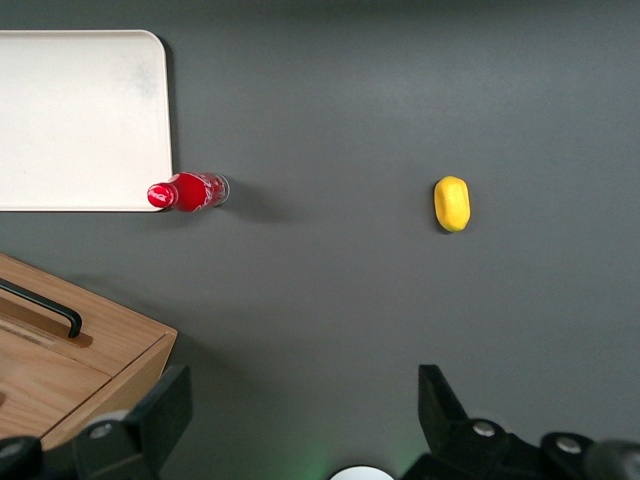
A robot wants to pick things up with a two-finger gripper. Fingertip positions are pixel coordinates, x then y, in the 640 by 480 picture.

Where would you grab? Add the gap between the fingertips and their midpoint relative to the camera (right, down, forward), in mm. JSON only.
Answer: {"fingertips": [[172, 161], [182, 226]], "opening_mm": 73, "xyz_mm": [-165, -52, 433]}

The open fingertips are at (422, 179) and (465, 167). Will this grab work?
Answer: No

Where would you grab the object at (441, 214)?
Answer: [[428, 207], [471, 200]]

